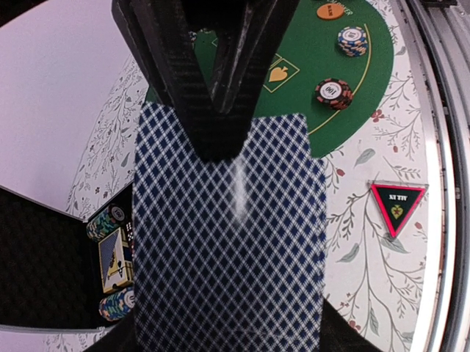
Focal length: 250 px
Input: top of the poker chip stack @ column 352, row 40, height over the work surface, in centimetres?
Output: 2.6 cm.
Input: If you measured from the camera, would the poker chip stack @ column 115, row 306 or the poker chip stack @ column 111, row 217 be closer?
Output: The poker chip stack @ column 115, row 306.
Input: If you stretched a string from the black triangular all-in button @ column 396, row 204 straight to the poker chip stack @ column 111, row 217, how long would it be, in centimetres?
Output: 38.8 cm.
